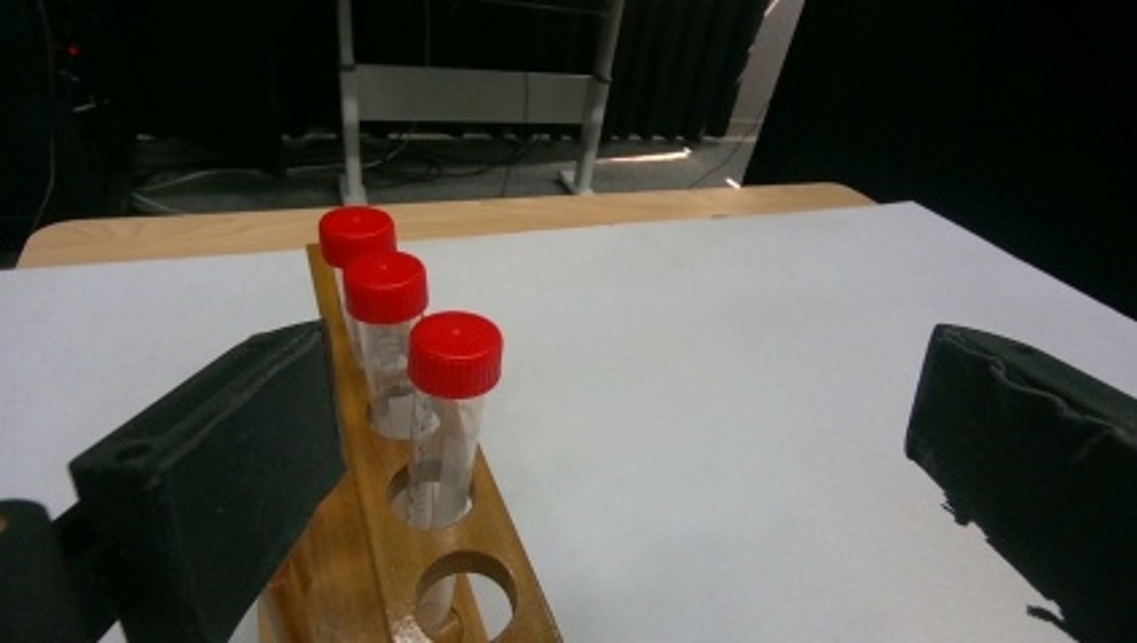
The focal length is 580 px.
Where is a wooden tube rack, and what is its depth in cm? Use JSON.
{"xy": [366, 563], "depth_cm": 14.3}
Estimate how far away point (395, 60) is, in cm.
179.3
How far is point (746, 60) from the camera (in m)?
2.498
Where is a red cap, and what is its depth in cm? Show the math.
Pixel: (457, 338)
Edges: (408, 354), (500, 354)
Size in the image = 500 − 408 = 92 px
Physical size ≈ 2.0 cm
Depth = focal length × physical size / size in the image = 580 × 2.0 / 92 = 12.6 cm
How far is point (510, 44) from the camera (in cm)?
199.1
